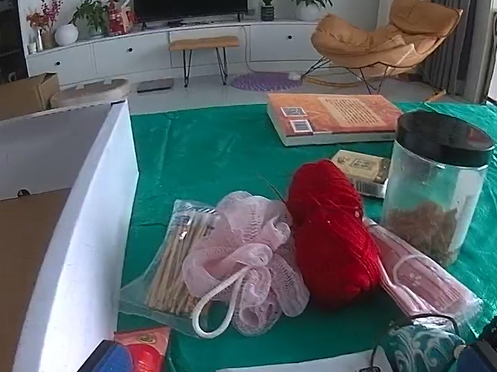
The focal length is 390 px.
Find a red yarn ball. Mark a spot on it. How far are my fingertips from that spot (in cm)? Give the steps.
Where the fingertips would meet: pixel (292, 333), depth ≈ 13.1 cm
Red yarn ball: pixel (334, 242), depth ≈ 26.5 cm
Ahead = object depth - fingertip depth = 26.5 - 13.1 = 13.4 cm
Right of the fingertips ≈ 2.9 cm
Down from the fingertips ≈ -2.9 cm
Distance = √(ahead² + right² + down²) = √(13.4² + 2.9² + (-2.9)²) = 14.0 cm
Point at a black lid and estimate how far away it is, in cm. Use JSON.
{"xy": [445, 139], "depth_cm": 26.9}
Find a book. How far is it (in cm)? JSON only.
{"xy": [334, 117], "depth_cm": 54.7}
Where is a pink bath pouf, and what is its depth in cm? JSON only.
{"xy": [247, 267], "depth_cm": 25.2}
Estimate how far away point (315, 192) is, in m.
0.29
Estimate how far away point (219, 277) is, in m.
0.25
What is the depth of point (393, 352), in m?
0.24
